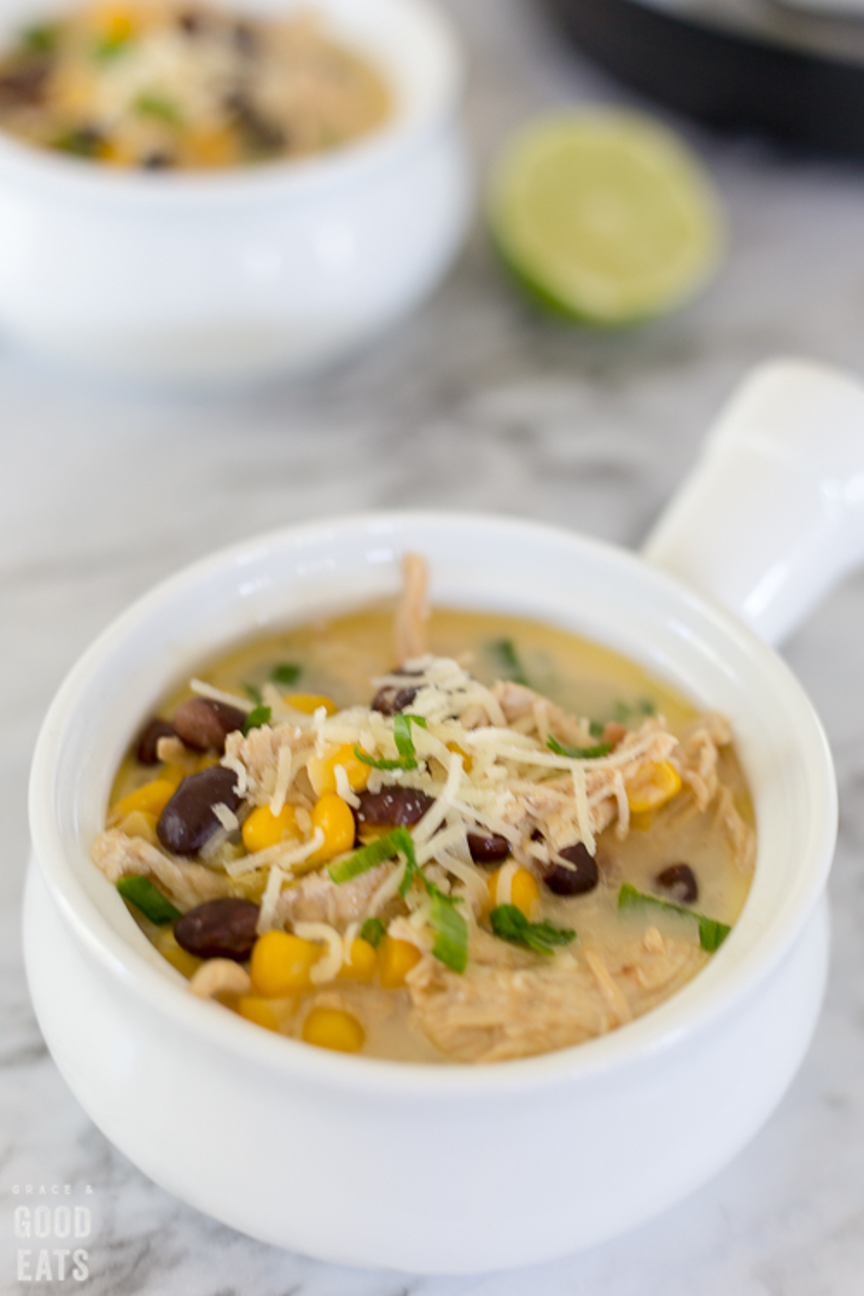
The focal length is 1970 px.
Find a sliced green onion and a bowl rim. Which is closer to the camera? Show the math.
Sliced green onion: pixel (705, 923), depth: about 27.9 cm
Bowl rim: pixel (431, 1077), depth: about 24.4 cm
Comparison: 24.4 < 27.9
Closer to the camera: bowl rim
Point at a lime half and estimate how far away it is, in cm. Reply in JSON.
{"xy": [605, 216], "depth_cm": 48.5}
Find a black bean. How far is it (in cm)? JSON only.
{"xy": [196, 809], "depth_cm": 28.2}
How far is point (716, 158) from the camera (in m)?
0.559
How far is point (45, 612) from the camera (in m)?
0.392
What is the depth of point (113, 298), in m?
0.399
